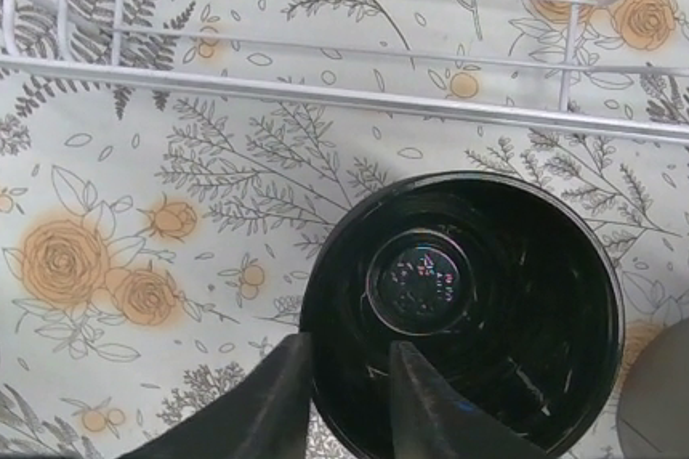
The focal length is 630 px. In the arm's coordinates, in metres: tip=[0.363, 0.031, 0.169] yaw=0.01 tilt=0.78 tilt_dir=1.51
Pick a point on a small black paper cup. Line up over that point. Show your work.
Small black paper cup: pixel (471, 265)
Where the gripper would land: (340, 323)
Gap right in the picture ≈ 0.046 m
Gap up in the picture ≈ 0.017 m
Picture right, in the arm's axes = (cos(yaw), sin(yaw)) = (cos(0.01), sin(0.01)) = (1.000, 0.010)
Picture up, in the arm's axes = (-sin(yaw), cos(yaw)) = (-0.010, 1.000)
Move = gap right × picture right + gap up × picture up = 0.046 × (1.000, 0.010) + 0.017 × (-0.010, 1.000) = (0.046, 0.017) m
Goal = tip + move = (0.363, 0.031) + (0.046, 0.017) = (0.409, 0.048) m
Distance to move = √(0.046² + 0.017²) = 0.049 m
Lined up to begin with (within 0.02 m)? 0.049 ≥ 0.02, so no
